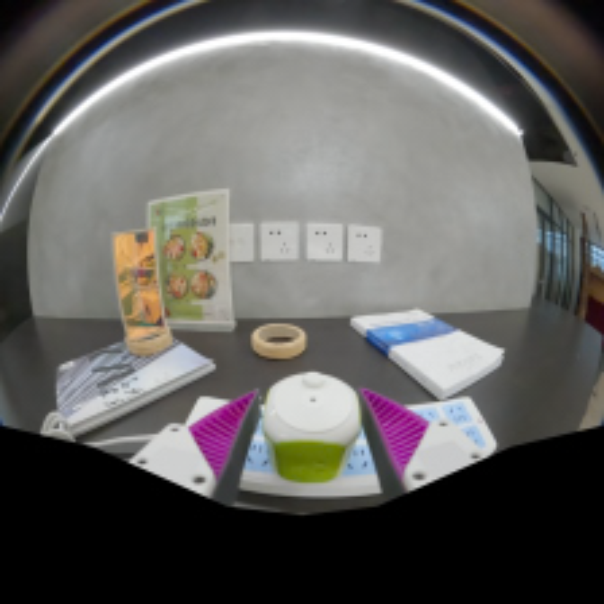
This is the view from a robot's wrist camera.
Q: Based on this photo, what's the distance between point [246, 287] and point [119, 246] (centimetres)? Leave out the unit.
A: 31.2
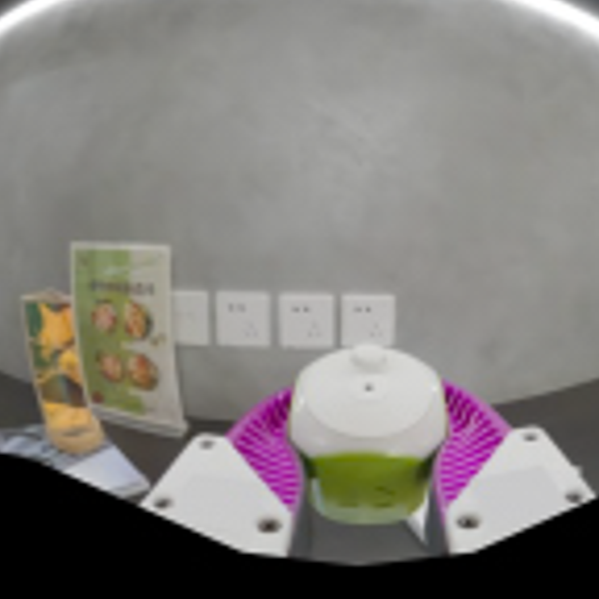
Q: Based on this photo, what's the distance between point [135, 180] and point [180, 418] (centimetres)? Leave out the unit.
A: 40.5
